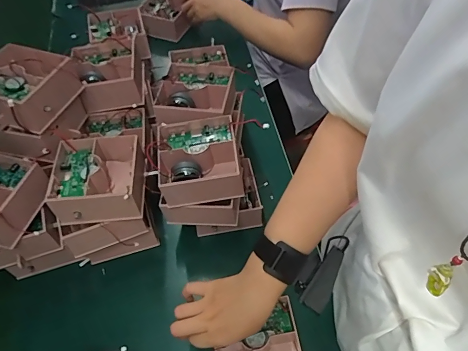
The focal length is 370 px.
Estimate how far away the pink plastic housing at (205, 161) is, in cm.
49.1
